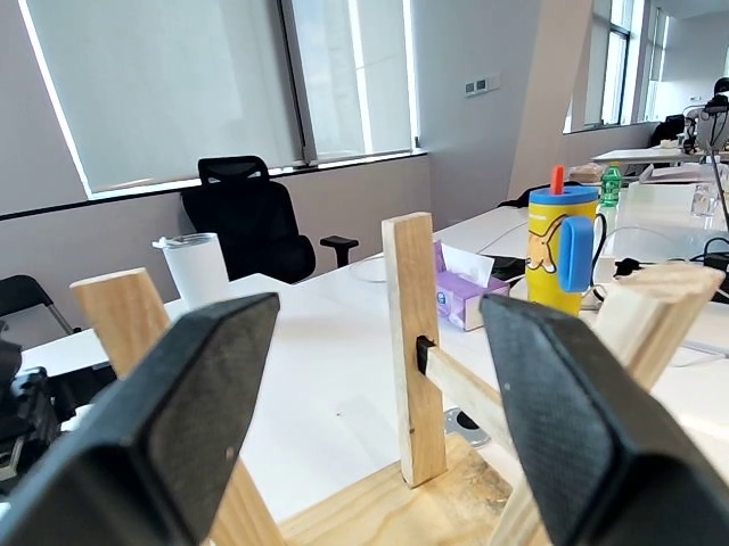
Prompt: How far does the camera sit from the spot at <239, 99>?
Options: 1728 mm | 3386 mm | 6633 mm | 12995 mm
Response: 1728 mm

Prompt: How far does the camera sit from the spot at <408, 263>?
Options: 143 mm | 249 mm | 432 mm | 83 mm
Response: 249 mm

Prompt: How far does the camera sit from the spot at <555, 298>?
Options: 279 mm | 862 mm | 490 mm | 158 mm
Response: 490 mm

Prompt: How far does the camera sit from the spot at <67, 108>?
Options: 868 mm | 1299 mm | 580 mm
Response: 1299 mm

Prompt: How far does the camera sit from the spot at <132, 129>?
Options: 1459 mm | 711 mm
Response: 1459 mm

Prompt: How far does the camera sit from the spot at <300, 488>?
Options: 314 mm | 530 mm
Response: 314 mm

